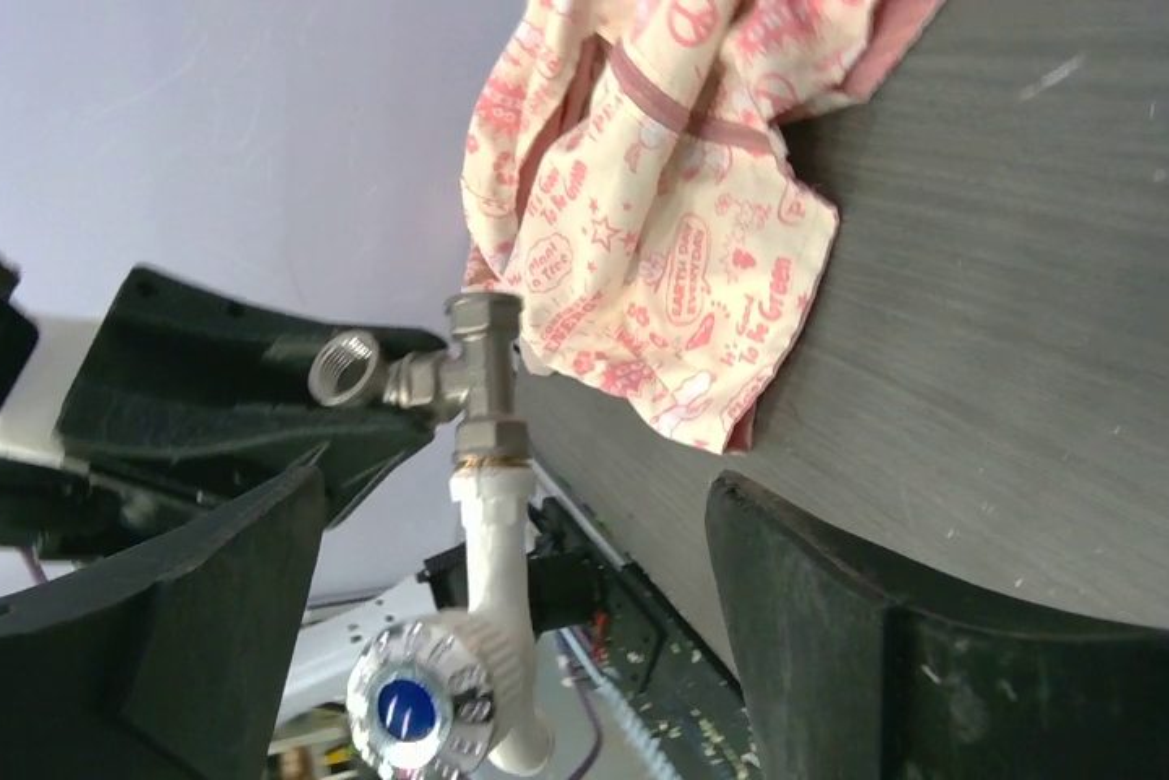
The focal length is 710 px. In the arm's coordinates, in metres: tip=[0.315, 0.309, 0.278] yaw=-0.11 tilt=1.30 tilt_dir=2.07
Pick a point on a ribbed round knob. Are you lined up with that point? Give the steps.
Ribbed round knob: pixel (406, 707)
Spot straight below the gripper: (1132, 455)
Offset right in the picture ~ -0.017 m
Offset up in the picture ~ -0.049 m
Picture right, in the arm's axes = (cos(yaw), sin(yaw)) = (cos(-0.11), sin(-0.11)) = (0.994, -0.110)
Picture up, in the arm's axes = (-sin(yaw), cos(yaw)) = (0.110, 0.994)
Move = offset right * picture right + offset up * picture up = -0.017 * (0.994, -0.110) + (-0.049) * (0.110, 0.994) = (-0.022, -0.047) m
Goal = tip + move = (0.315, 0.309) + (-0.022, -0.047) = (0.293, 0.262) m
Distance to move = sqrt((-0.022)**2 + (-0.047)**2) = 0.052 m
Lined up (within 0.02 m)? 0.052 >= 0.02, so no
